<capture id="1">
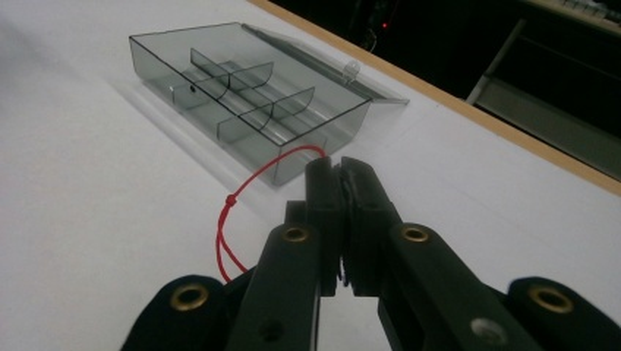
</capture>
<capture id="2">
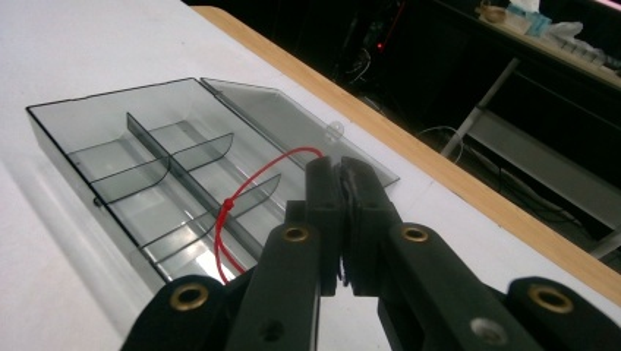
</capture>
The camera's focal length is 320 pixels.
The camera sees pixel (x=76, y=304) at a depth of 168 millimetres.
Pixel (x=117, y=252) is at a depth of 195 millimetres.
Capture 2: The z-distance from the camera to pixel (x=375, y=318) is 214 millimetres.
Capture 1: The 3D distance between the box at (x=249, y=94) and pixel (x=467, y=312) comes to 309 millimetres.
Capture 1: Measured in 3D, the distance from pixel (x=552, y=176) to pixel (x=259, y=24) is 437 millimetres.
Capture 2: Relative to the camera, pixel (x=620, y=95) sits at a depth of 754 millimetres.
